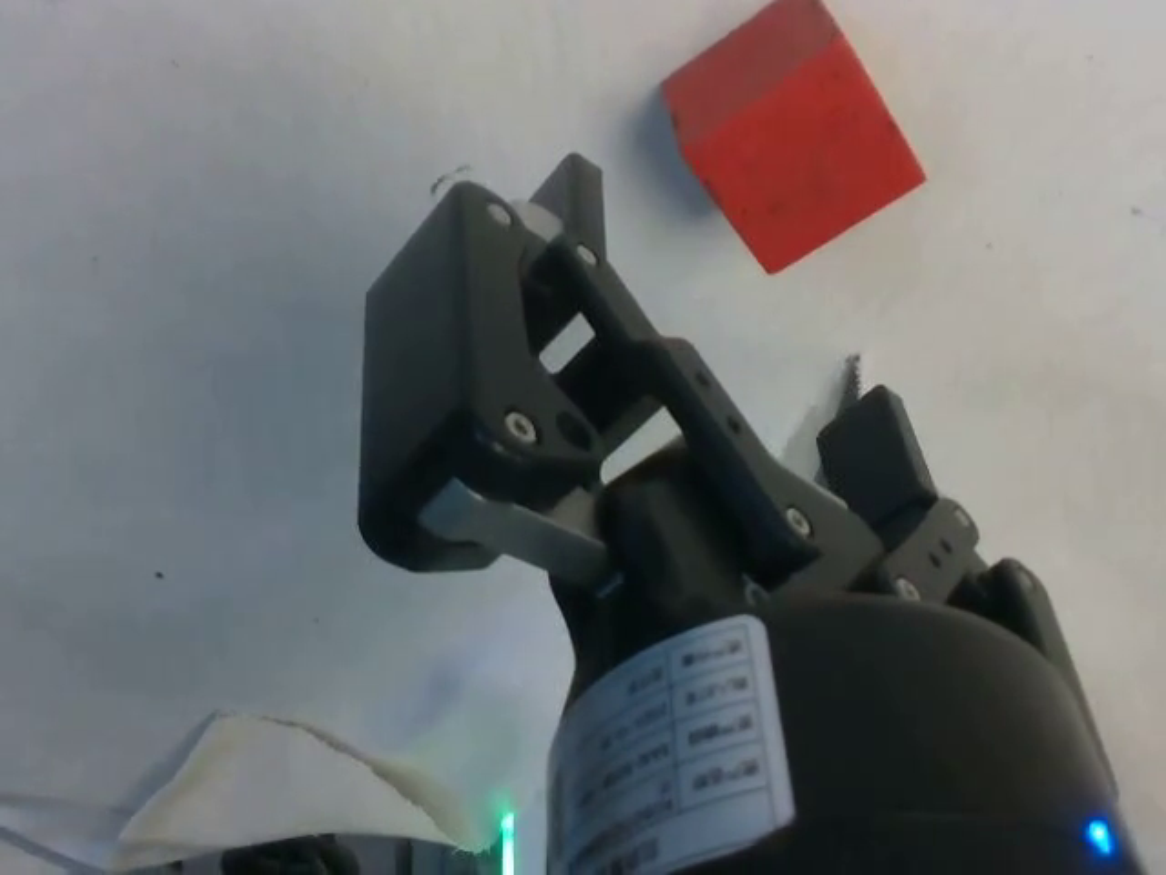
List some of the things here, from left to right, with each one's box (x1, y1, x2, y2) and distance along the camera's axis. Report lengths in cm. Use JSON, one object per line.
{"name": "white paper piece", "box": [113, 715, 477, 870], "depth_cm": 52.1}
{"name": "red block", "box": [663, 0, 926, 273], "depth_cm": 28.7}

